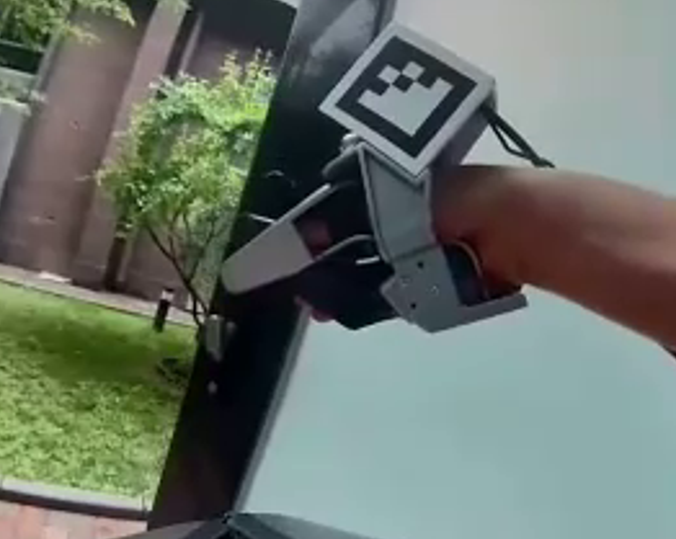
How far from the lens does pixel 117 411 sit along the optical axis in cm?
193.5

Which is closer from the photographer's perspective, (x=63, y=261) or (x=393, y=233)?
(x=393, y=233)

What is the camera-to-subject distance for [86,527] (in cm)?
103.6

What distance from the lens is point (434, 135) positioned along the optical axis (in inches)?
7.33

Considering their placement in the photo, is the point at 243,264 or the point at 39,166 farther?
the point at 39,166

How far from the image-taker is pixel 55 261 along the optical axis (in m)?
4.94

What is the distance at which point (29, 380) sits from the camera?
178.1cm

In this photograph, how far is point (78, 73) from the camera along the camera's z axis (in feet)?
15.83

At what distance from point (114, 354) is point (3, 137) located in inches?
178.52

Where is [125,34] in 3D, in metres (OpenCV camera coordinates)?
(-3.093, -3.870, 5.084)

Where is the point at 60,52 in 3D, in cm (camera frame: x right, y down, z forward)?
(-402.1, -357.4, 464.1)

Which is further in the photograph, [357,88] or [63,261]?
[63,261]

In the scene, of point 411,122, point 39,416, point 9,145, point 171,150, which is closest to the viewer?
point 411,122

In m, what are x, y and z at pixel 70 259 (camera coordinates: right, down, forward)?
(-4.069, -0.236, 5.057)

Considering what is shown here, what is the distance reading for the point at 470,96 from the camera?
187 millimetres

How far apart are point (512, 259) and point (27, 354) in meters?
2.97

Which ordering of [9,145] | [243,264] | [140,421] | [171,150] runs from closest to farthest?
1. [243,264]
2. [140,421]
3. [171,150]
4. [9,145]

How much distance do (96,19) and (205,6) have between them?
1791mm

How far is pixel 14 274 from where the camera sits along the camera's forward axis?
4.09 m

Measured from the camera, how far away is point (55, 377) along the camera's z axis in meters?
1.98

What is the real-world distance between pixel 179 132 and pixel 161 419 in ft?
6.85

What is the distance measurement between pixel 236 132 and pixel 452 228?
102.82 inches

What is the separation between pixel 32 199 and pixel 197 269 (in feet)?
13.07
